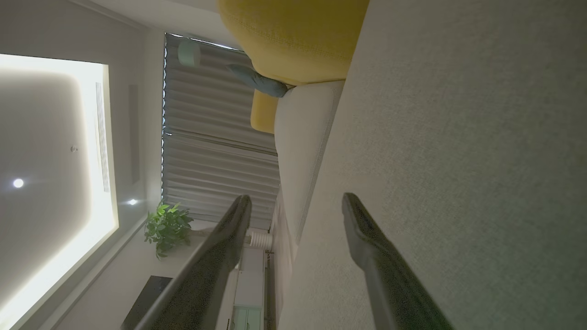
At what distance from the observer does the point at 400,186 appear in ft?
0.649

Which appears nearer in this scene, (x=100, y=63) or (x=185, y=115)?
(x=100, y=63)

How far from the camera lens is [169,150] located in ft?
12.656

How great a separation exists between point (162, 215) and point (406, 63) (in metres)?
3.930

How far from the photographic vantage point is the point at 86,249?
291.9 cm

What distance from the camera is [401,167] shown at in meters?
0.200

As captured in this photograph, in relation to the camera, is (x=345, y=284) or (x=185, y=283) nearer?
(x=185, y=283)

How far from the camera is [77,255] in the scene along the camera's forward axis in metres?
2.779

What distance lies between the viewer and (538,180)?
0.107m

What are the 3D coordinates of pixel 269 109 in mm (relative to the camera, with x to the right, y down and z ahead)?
(-303, -938, 2866)

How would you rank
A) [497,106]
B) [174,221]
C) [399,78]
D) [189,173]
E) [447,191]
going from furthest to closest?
[189,173] > [174,221] > [399,78] > [447,191] > [497,106]

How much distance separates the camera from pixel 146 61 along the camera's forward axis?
3.310 meters

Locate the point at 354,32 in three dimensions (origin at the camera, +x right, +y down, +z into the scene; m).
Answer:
(0.135, -0.335, 0.494)

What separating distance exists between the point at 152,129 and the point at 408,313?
14.558ft

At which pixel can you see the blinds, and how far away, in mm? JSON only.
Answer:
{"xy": [215, 156], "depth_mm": 3962}

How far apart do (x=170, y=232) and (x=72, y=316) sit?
1395 millimetres

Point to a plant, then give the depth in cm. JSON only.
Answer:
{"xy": [167, 227], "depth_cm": 334.3}

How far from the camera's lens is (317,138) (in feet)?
2.192

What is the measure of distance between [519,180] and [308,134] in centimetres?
63.9
